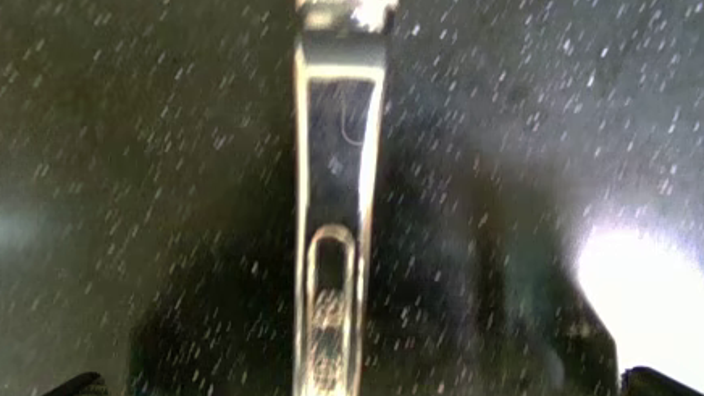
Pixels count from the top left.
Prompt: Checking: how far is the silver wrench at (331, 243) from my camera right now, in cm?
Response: about 10 cm

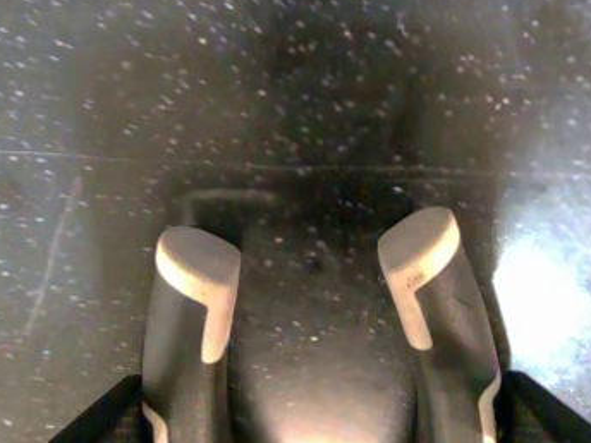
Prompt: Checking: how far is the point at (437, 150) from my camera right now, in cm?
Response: about 9 cm

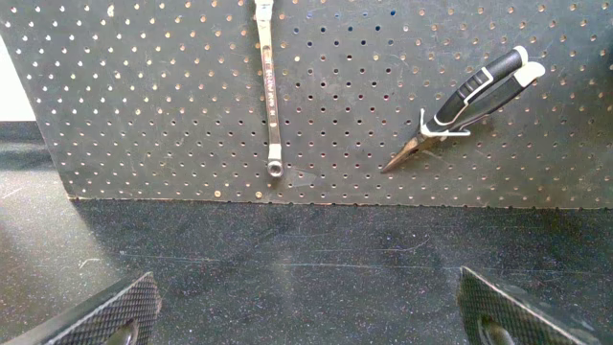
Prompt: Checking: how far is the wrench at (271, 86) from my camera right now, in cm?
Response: about 32 cm

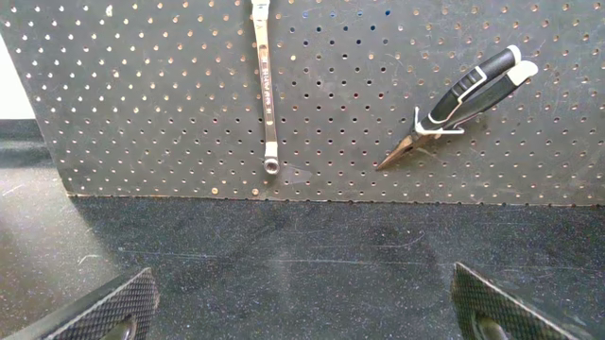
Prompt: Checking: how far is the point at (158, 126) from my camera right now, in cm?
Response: about 36 cm

